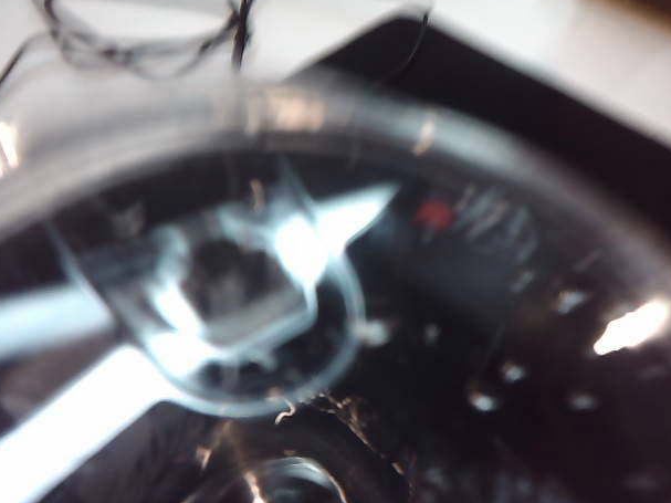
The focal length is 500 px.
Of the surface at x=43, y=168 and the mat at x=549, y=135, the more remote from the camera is the mat at x=549, y=135.
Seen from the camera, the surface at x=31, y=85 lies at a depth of 251mm.
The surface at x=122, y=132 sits 239mm from the camera.
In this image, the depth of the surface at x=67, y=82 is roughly 256mm.
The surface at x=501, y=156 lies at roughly 261mm from the camera.
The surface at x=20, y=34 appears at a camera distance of 275mm.
